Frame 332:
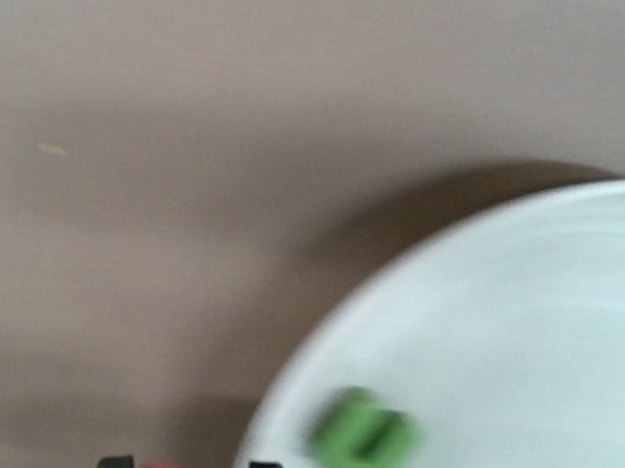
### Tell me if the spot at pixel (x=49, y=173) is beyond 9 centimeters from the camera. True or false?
true

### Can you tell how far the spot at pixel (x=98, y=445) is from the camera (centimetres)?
20.6 centimeters

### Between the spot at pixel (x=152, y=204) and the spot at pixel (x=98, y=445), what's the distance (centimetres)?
7.1 centimeters

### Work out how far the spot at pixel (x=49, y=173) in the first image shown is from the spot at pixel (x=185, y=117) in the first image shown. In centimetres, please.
3.7 centimeters

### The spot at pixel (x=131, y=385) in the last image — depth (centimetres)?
20.2 centimeters

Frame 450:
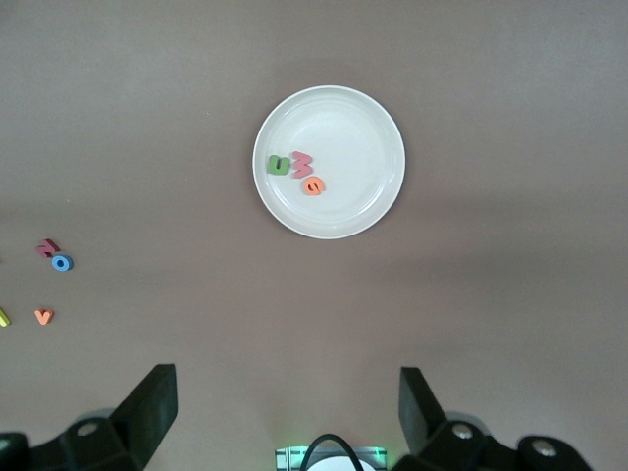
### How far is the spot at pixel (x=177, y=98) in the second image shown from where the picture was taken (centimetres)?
49.5 centimeters

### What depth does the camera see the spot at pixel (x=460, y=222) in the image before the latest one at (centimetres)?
20.3 centimeters

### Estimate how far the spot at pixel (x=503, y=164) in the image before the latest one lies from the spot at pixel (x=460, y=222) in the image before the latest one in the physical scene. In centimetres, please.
1.9 centimeters

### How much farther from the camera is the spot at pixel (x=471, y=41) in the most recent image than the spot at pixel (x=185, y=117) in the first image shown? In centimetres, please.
28.4 centimeters

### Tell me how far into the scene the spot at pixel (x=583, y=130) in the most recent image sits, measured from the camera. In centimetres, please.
49.7 centimeters

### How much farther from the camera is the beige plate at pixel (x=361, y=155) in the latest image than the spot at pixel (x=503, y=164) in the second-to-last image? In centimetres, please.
30.4 centimeters

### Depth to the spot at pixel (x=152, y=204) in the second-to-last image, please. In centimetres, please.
18.9 centimeters

